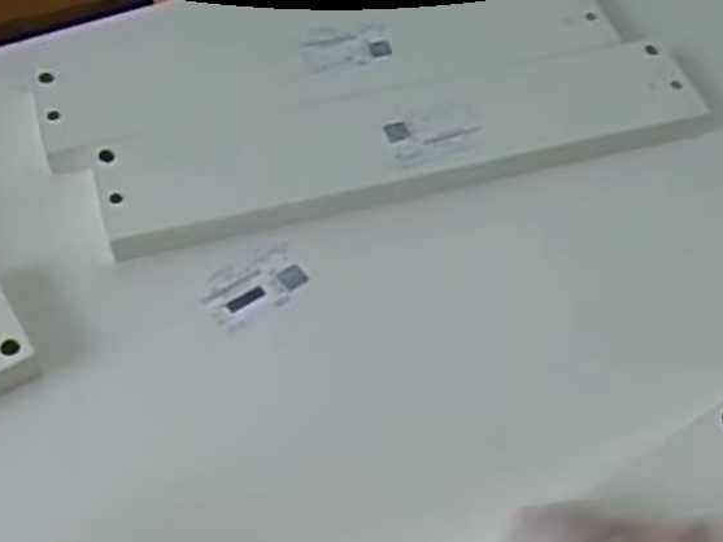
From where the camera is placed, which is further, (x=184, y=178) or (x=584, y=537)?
(x=184, y=178)

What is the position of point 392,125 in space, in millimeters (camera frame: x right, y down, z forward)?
(18, -83, 585)

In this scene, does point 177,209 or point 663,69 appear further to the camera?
point 663,69

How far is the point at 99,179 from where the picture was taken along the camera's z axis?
0.559 m

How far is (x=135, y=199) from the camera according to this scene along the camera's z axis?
21.72 inches

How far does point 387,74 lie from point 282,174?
94mm

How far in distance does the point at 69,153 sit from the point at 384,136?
0.573 ft

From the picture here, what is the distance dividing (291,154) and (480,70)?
123 mm

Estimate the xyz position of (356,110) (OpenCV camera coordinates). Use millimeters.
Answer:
(-3, -92, 593)

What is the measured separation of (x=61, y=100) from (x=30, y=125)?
2.5cm

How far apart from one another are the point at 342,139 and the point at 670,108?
18.9 centimetres

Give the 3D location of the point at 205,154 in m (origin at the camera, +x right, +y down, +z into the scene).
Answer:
(-0.086, -0.064, 0.574)

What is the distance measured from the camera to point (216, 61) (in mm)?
615

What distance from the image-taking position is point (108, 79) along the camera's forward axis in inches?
23.70

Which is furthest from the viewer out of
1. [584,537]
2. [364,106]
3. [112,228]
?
[364,106]

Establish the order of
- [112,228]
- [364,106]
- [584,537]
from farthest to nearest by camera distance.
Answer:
[364,106] > [112,228] > [584,537]

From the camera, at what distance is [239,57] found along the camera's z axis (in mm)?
618

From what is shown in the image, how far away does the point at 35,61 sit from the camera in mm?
608

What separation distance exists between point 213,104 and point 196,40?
0.054 meters

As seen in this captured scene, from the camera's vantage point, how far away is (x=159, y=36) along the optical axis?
625 millimetres

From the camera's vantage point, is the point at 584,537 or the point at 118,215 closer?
the point at 584,537

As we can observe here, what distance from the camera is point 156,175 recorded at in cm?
56.2

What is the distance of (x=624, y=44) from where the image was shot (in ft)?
2.041
